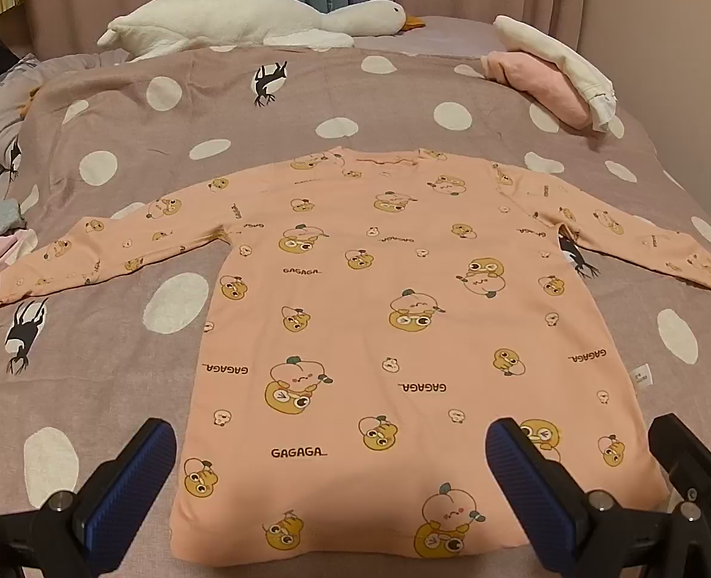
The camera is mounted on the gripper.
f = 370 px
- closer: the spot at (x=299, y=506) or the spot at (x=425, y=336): spot at (x=299, y=506)
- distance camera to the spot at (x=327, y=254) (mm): 349
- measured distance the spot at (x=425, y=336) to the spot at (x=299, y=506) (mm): 156
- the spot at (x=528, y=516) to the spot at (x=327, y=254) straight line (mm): 298
